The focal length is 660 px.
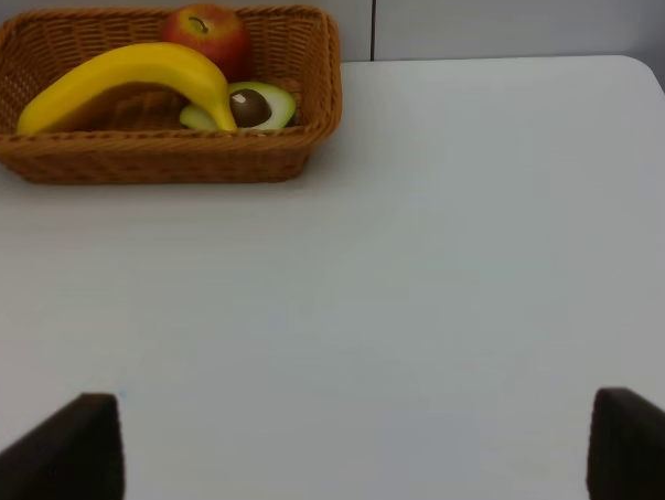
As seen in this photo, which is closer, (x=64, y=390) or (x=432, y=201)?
(x=64, y=390)

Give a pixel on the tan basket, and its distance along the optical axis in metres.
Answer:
(162, 158), 0.477 metres

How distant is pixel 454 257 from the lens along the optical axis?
0.459 m

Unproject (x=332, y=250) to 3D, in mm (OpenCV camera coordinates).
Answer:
(0, 0, 464)

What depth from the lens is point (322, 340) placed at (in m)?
0.413

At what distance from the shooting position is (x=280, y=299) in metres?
0.435

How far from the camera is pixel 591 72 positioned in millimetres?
612

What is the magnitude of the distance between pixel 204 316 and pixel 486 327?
180 mm

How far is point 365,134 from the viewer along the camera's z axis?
0.553 meters

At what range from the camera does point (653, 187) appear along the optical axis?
50.8 centimetres

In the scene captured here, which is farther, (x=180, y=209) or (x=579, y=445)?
(x=180, y=209)

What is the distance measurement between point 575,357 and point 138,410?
0.854 ft

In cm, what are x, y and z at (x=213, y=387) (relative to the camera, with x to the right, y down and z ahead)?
(-7.0, 8.1, 39.1)

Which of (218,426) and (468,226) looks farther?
(468,226)

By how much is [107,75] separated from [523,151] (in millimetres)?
326

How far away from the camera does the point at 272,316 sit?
1.396 feet

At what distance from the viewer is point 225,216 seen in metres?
0.487

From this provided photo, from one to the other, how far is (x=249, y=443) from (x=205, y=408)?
0.034m
